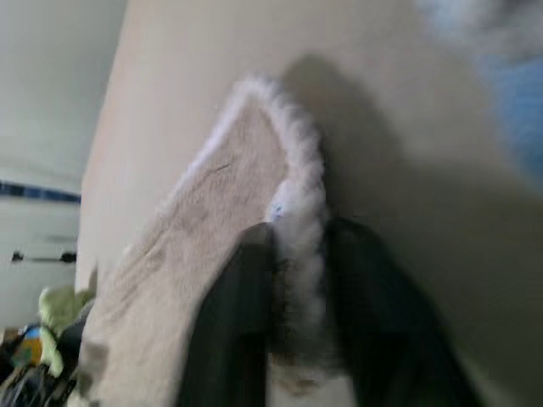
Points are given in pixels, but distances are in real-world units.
The Euclidean distance from the spot at pixel (153, 263) to the spot at pixel (293, 216) measures 4.8 in.
Judging by eye, the spot at pixel (322, 252) is 3.1 in from the camera.
Between the spot at pixel (525, 194) and the spot at pixel (293, 216), the nearer to the camera turns out to be the spot at pixel (525, 194).
